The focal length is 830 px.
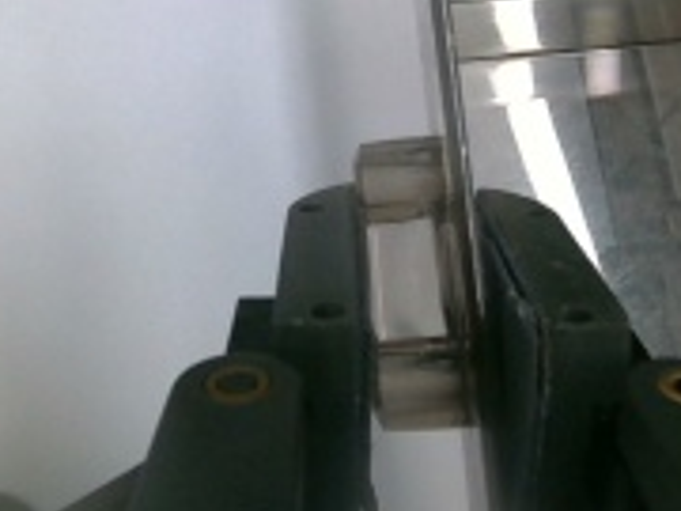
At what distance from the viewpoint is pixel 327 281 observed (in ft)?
0.285

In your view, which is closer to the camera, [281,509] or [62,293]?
[281,509]

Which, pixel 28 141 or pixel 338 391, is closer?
pixel 338 391

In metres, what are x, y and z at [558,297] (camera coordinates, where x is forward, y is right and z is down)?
(0.082, 0.022, 0.004)

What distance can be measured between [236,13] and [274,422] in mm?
159

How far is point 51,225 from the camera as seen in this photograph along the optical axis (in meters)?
0.196

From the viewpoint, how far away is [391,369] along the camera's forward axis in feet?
0.307

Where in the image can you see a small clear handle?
(406, 183)

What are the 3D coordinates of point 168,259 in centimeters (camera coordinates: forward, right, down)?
(19.2, -4.0, 0.1)

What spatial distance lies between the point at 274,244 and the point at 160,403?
43 millimetres

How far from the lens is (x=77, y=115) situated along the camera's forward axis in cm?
20.3

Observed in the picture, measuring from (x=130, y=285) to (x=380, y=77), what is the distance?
7.8 centimetres

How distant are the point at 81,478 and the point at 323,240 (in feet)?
0.374

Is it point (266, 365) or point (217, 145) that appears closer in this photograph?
point (266, 365)

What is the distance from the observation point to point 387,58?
0.201 metres

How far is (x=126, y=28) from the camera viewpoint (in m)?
0.208

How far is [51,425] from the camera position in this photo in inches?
7.27

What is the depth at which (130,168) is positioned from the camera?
198mm
